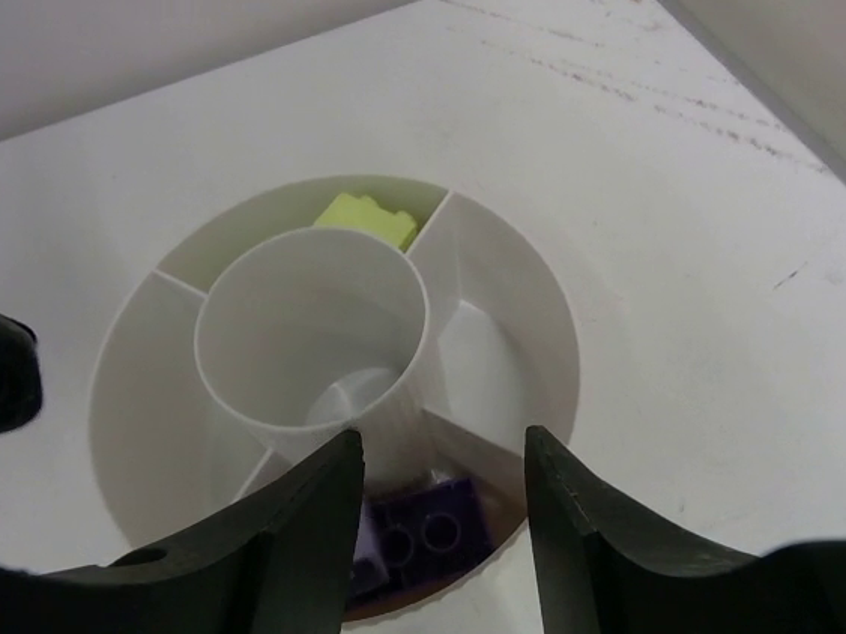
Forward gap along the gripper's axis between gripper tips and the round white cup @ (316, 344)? 5.9 cm
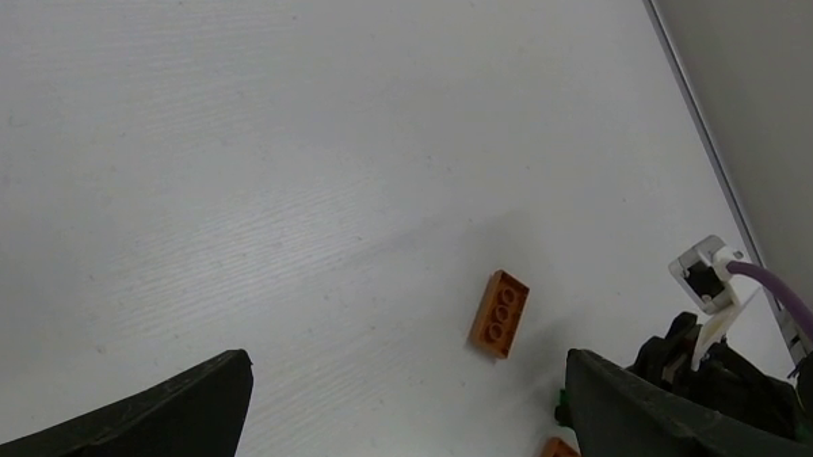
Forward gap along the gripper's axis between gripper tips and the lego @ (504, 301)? 18.2 cm
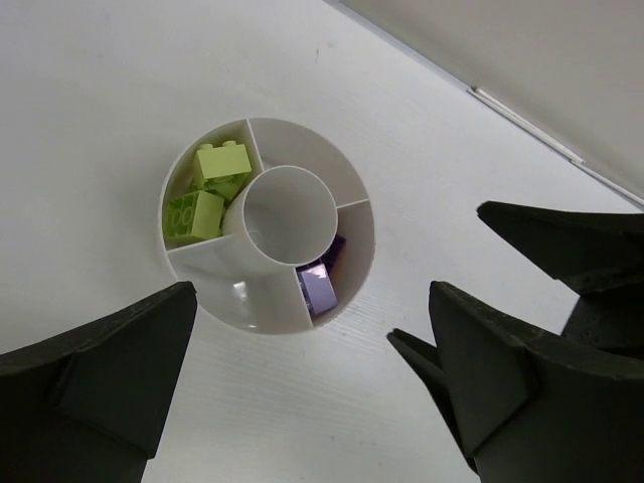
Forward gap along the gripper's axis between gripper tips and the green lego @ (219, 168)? 11.6 cm
